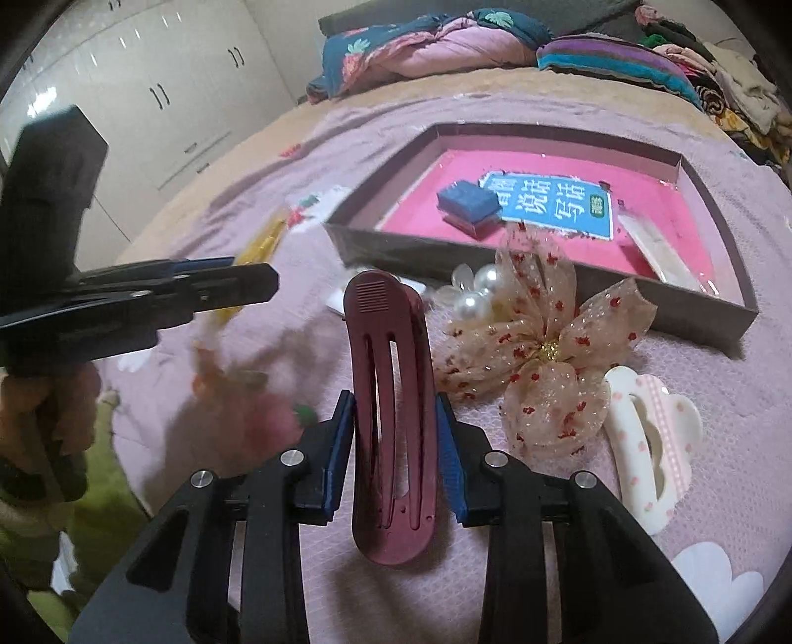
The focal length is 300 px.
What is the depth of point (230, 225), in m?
0.394
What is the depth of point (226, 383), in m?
0.195
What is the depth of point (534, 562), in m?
0.041
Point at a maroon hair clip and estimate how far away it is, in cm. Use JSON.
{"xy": [391, 528], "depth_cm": 8.8}
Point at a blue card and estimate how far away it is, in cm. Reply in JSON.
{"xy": [551, 202], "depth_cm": 21.5}
